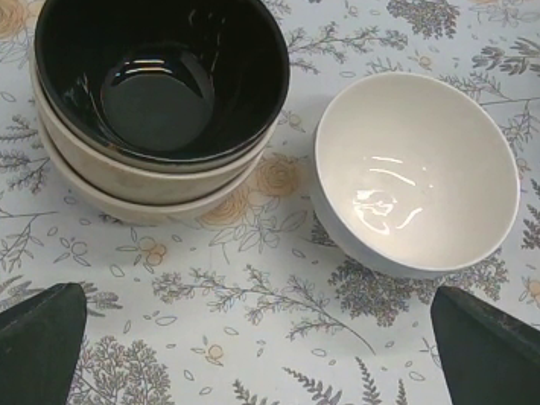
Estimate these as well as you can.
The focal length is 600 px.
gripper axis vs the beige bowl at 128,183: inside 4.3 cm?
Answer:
No
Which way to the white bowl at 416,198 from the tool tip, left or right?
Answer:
Right
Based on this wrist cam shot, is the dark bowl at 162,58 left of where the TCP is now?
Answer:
Yes
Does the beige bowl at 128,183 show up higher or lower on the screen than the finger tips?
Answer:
Higher
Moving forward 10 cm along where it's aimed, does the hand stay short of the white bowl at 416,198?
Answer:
Yes
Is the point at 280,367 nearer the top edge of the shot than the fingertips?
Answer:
No
